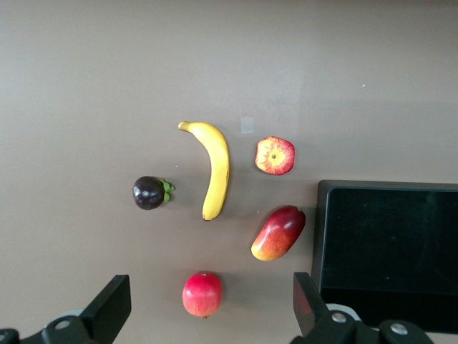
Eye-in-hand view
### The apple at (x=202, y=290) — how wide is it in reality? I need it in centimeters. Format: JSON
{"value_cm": 7.5}

